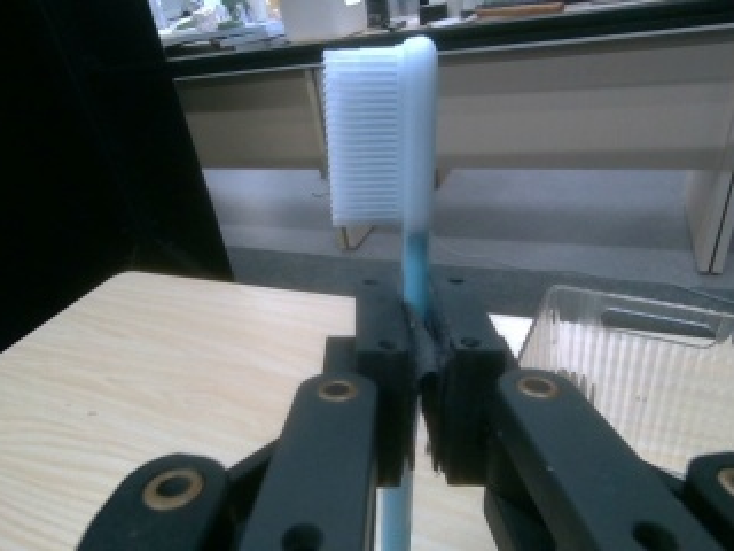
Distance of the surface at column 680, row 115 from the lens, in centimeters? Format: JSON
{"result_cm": 131.3}

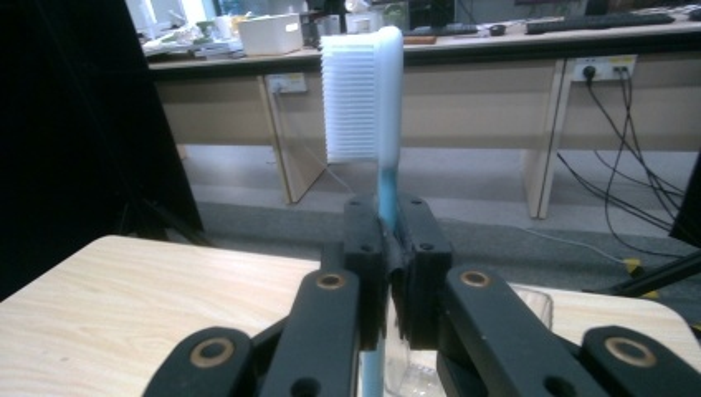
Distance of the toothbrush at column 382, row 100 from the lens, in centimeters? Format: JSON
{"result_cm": 8.5}

